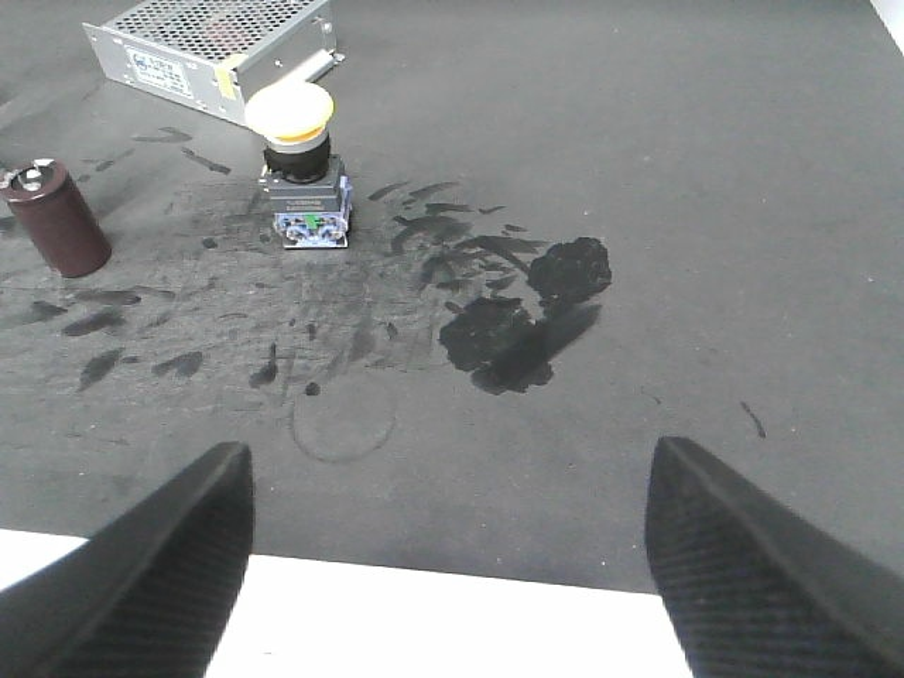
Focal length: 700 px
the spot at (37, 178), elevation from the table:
51 mm
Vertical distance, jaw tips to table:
137 mm
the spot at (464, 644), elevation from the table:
23 mm
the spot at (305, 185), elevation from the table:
39 mm
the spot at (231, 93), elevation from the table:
23 mm
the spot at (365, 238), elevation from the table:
0 mm
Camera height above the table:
248 mm
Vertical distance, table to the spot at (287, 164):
52 mm
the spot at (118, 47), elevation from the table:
30 mm
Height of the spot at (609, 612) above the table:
23 mm
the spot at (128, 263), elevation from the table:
0 mm
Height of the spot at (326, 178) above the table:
39 mm
